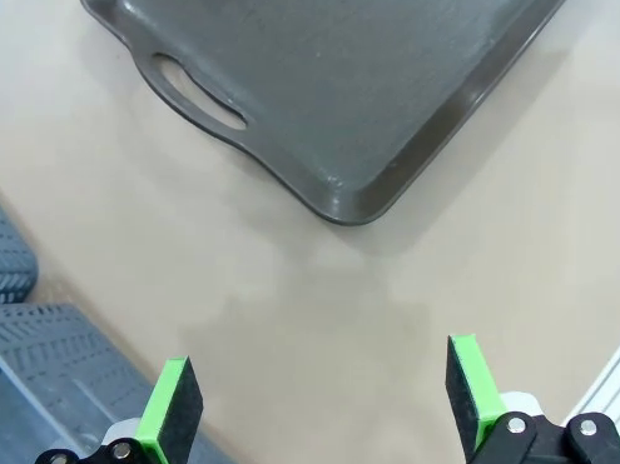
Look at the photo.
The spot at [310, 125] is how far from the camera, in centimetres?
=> About 29.8 cm.
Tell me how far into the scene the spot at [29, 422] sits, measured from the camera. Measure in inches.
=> About 11.2 in.
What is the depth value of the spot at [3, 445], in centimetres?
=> About 28.3 cm.
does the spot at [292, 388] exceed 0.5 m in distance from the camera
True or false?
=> False.
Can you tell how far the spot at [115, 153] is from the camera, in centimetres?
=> About 30.2 cm.
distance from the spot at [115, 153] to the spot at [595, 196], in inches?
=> About 14.1 in.
